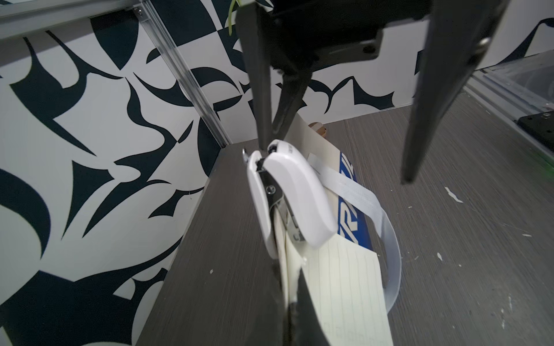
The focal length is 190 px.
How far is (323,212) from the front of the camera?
0.09 m

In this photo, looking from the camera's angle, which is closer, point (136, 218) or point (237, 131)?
point (136, 218)

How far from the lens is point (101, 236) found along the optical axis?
0.33m

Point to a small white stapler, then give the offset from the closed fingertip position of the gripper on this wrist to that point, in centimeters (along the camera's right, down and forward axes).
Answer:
(294, 197), offset (0.6, -3.7, -0.4)

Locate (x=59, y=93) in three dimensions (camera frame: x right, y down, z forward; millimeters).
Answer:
(-355, -108, 306)

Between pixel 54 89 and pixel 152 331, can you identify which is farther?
pixel 152 331

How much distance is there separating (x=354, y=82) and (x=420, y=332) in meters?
0.54

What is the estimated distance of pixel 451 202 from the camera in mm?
332

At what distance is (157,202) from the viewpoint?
439 millimetres

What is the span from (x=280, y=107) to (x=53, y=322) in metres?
0.42

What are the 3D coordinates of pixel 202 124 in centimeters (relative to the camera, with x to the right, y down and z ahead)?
(-26.0, -12.8, 63.0)

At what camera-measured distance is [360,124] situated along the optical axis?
1.806 feet

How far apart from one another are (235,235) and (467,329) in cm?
37.5

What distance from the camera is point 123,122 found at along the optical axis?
1.289ft

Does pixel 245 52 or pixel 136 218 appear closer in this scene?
pixel 245 52

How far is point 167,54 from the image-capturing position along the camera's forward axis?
0.51m

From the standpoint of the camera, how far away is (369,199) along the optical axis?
177 mm

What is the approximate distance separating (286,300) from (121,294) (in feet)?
1.41
